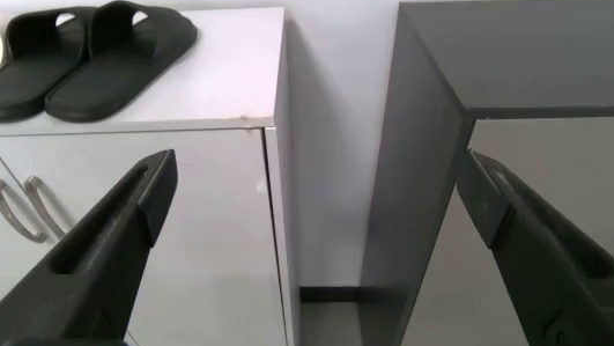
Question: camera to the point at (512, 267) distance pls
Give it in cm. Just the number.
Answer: 9.8

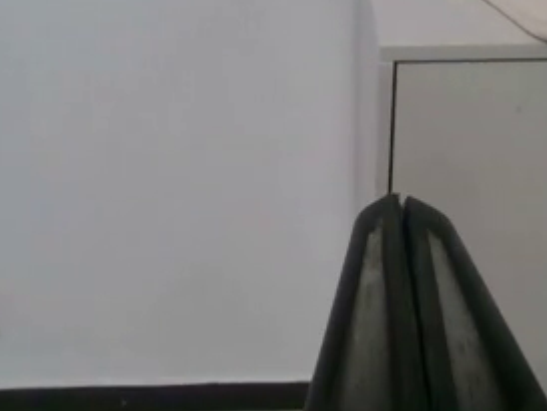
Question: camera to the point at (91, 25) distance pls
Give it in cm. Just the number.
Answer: 76.4

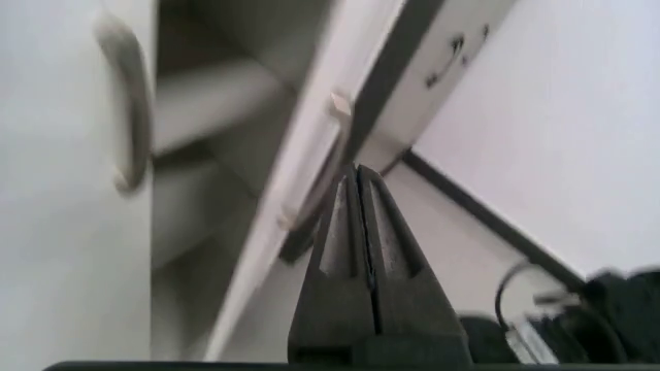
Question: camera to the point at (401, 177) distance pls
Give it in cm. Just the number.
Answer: 130.5

